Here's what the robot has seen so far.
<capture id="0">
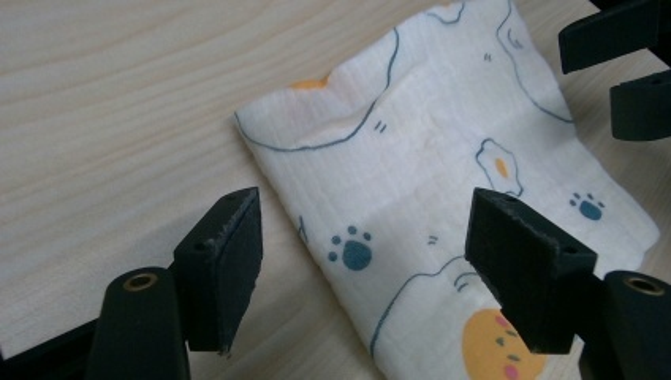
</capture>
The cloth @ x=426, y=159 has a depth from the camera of 141 millimeters.
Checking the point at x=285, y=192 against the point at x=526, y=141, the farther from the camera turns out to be the point at x=526, y=141.
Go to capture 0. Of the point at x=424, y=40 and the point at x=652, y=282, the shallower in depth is the point at x=652, y=282.
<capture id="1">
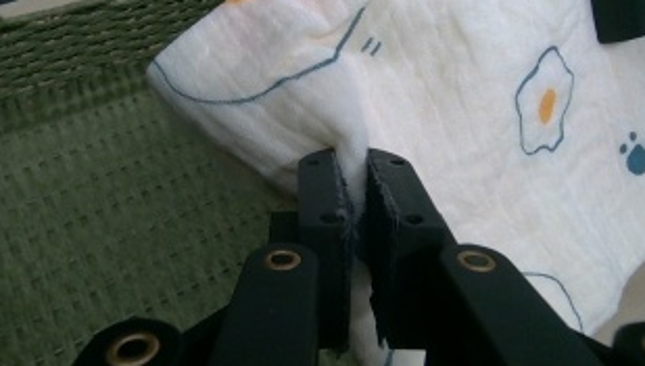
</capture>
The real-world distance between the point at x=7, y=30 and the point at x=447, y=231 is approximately 329 millimeters.
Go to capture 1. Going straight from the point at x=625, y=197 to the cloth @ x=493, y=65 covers 89 millimeters.
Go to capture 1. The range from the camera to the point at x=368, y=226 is 98 millimeters.
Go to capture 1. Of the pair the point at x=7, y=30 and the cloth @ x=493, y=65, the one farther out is the point at x=7, y=30.
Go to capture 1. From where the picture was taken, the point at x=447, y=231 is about 77 millimeters away.
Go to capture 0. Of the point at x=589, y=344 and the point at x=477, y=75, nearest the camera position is the point at x=589, y=344.
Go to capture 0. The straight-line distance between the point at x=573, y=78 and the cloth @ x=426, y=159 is 159 millimeters.
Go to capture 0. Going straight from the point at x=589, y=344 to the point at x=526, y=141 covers 119 millimeters.
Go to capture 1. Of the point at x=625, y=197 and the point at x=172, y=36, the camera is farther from the point at x=172, y=36.
